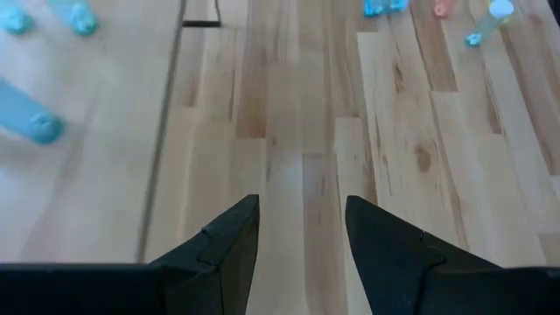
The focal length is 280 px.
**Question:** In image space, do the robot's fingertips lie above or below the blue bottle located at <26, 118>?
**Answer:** In the photo, the robot's fingertips are below the blue bottle located at <26, 118>.

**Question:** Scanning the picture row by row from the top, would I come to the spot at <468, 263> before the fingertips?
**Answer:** No.

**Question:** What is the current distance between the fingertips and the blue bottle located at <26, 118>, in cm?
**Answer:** Distance is 18.2 centimeters.

